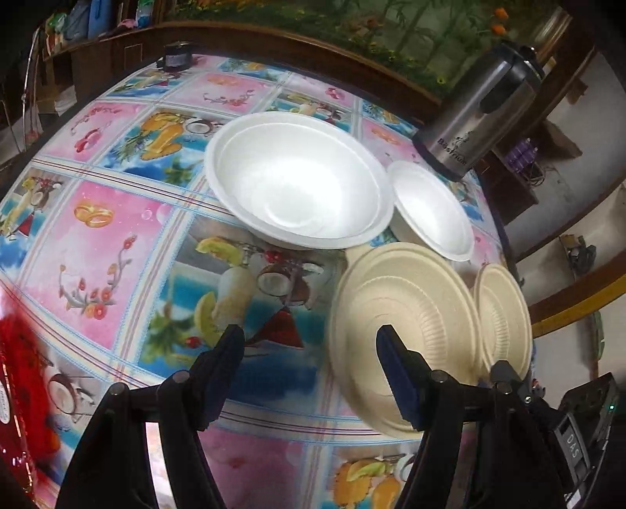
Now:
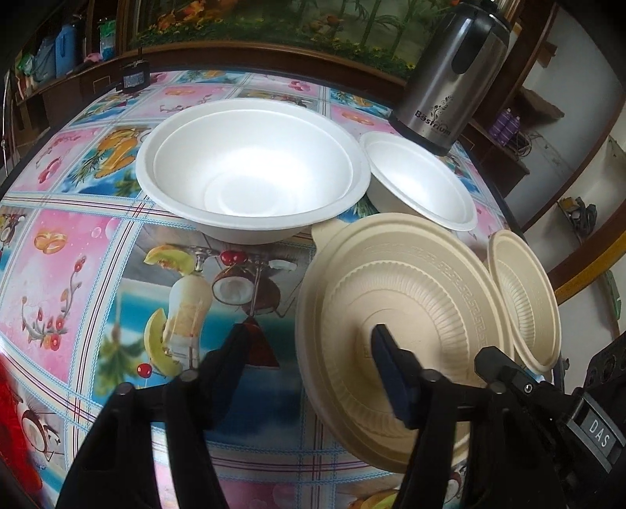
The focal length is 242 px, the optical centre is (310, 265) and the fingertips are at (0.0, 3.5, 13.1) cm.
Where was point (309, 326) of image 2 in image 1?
[334, 322]
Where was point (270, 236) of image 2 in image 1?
[312, 248]
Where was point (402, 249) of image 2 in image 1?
[408, 270]
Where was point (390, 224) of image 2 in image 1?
[404, 251]
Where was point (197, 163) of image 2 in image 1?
[252, 168]
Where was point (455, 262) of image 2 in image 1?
[448, 287]
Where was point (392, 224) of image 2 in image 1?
[405, 251]
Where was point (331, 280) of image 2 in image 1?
[353, 288]
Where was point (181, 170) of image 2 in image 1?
[237, 173]
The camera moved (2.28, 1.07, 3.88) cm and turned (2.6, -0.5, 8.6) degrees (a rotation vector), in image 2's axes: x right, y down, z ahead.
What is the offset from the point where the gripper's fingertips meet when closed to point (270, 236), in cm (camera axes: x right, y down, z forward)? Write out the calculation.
Same point in image 1: (312, 248)
Lens distortion: small
Corrected for the turn = (312, 248) rotated by (-2.6, 0.5, -8.6) degrees = (312, 259)
Parallax in x = 312 - 270 = 42 px
Pixels from centre = 312 - 310 = 2 px
Depth = (focal length * move right - pixels from centre * move ahead) / parallax = (242 * 2.28 - 2 * 3.88) / 42 = (551.76 - 7.76) / 42 = 544 / 42 = 13.0 cm
Right of the camera = (x - centre x) * depth / focal length = (270 - 310) * 13.0 / 242 = -2.1 cm
Down from the camera = (y - centre y) * depth / focal length = (236 - 265) * 13.0 / 242 = -1.6 cm
Offset = (right, down, depth) - fingertips = (-2.1, -1.6, 13.0) - (0.0, 3.5, 13.1) = (-2.1, -5.1, -0.1) cm
Is that point where the fingertips would close? no
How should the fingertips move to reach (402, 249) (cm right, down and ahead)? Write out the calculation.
Same point in image 1: (408, 270)
Lens distortion: small
Corrected for the turn = (408, 270) rotated by (-2.6, 0.5, -8.6) degrees = (411, 266)
Parallax in y = 266 - 249 = 17 px
Pixels from centre = 266 - 265 = 1 px
Depth = (focal length * move down - pixels from centre * move ahead) / parallax = (242 * 1.07 - 1 * 3.88) / 17 = (258.94 - 3.88) / 17 = 255.06 / 17 = 15.0 cm
Right of the camera ≈ 6.0 cm
Down from the camera ≈ -1.0 cm
Offset = (right, down, depth) - fingertips = (6.0, -1.0, 15.0) - (0.0, 3.5, 13.1) = (6.0, -4.5, 1.9) cm
Is that point where the fingertips would close? no
